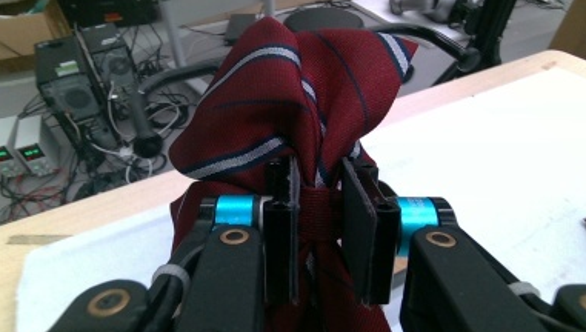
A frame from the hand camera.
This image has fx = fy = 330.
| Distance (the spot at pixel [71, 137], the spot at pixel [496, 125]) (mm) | 1394 |
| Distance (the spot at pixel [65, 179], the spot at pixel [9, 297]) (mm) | 1170 |
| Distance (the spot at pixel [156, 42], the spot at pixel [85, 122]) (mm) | 1092 |
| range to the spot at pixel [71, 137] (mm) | 1262 |
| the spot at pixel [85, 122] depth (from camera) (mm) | 1273 |
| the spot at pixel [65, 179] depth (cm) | 127.8 |
